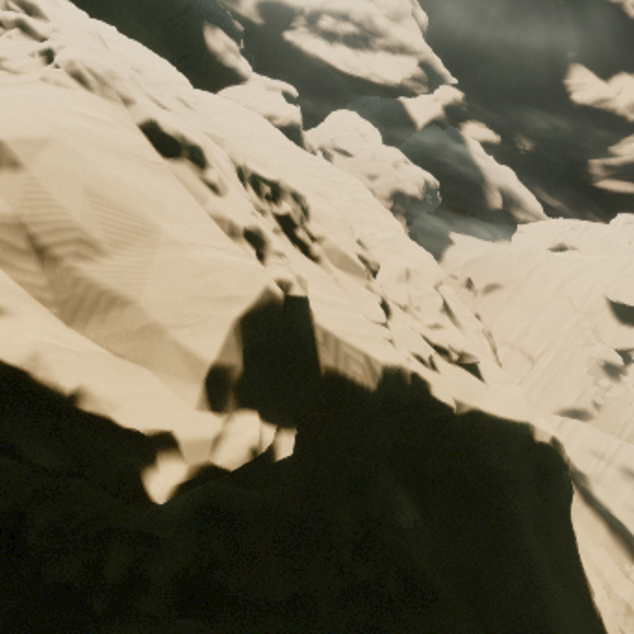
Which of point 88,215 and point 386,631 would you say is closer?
point 88,215

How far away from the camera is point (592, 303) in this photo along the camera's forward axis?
4396cm

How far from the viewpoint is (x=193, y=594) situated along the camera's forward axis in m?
13.1

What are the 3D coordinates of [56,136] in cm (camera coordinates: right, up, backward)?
(-436, 300, -905)

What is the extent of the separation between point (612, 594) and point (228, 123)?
90.4 ft

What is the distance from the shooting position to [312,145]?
3860cm

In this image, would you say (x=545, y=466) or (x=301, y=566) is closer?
(x=301, y=566)

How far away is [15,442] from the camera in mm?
6820

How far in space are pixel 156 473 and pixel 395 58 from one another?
7478 centimetres

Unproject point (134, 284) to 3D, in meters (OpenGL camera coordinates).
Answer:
(-2.83, 0.51, -8.87)

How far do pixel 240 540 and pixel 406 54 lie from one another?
237 feet

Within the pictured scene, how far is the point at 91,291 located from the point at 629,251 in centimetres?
5716

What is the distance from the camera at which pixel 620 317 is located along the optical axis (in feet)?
138

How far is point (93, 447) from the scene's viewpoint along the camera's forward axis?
23.9 ft

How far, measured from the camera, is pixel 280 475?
1111 centimetres

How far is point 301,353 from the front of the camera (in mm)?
11956

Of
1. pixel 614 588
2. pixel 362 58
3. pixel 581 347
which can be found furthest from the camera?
pixel 362 58

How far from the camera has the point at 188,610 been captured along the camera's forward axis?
525 inches

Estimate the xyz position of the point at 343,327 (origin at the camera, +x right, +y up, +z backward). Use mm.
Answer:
(502, -128, -13533)

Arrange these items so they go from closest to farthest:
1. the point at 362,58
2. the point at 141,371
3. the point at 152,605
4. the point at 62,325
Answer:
the point at 62,325, the point at 141,371, the point at 152,605, the point at 362,58

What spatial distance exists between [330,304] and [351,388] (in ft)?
7.27

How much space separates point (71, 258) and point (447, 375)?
12146 mm

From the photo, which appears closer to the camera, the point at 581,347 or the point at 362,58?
the point at 581,347
